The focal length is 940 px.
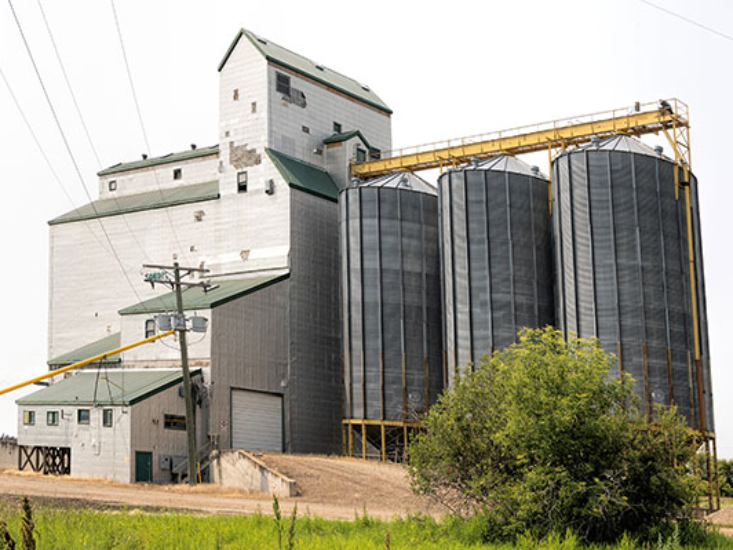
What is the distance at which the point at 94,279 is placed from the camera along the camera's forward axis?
2605 inches

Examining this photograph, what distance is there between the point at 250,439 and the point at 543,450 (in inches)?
1343

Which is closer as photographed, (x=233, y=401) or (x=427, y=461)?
(x=427, y=461)

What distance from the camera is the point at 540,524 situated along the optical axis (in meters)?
20.0

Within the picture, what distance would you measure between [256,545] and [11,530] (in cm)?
399

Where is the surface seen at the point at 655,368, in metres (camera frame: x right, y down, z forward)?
(14.28, 4.64, 46.49)

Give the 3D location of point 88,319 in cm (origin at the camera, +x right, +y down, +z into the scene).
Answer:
(-1965, 312, 6590)

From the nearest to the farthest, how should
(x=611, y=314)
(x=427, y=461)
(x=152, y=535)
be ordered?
(x=152, y=535) < (x=427, y=461) < (x=611, y=314)

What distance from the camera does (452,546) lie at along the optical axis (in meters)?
17.5

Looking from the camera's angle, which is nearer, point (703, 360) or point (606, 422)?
point (606, 422)

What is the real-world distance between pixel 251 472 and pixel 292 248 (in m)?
18.9

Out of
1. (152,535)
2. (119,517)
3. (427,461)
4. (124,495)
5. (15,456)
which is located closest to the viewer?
(152,535)

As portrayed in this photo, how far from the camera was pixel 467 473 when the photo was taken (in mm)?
22097

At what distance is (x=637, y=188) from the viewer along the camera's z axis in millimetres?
48779

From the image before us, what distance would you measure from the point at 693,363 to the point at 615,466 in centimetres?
2874

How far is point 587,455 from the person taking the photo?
68.5 feet

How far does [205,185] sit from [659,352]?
3287 cm

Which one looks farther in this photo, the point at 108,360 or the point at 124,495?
the point at 108,360

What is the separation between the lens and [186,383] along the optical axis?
141 ft

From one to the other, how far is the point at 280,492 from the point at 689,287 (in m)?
24.0

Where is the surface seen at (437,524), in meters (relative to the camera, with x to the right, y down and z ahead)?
(1.64, 5.75, 21.58)

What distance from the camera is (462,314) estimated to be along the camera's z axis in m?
52.0

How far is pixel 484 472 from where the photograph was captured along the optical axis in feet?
71.2
